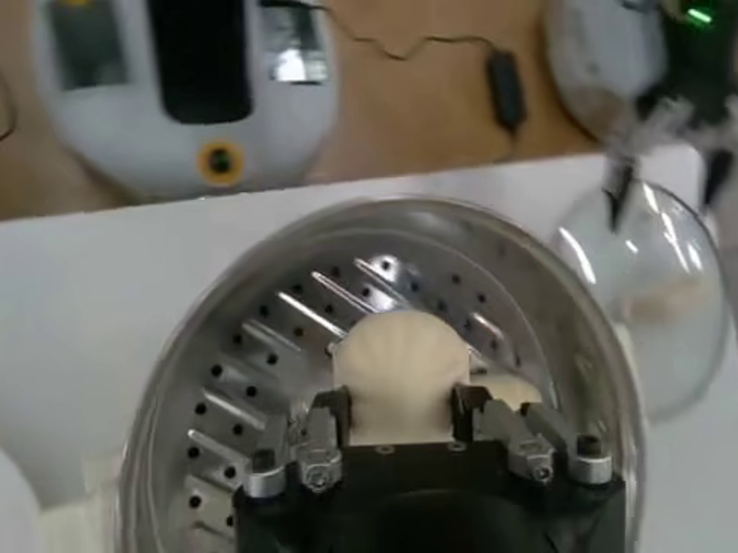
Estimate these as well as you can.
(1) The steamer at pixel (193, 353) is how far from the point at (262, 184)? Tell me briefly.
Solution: ~775 mm
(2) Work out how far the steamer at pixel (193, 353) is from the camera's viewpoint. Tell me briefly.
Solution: The depth is 284 mm.
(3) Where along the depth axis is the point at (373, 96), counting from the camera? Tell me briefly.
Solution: Roughly 1309 mm from the viewpoint.
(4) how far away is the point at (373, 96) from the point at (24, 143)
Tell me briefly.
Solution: It comes to 805 mm.
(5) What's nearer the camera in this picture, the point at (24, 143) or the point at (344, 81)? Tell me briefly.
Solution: Looks like the point at (24, 143).
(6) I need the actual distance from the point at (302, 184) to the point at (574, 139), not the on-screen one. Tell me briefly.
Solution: About 881 mm.
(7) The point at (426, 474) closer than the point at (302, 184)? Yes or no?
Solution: yes
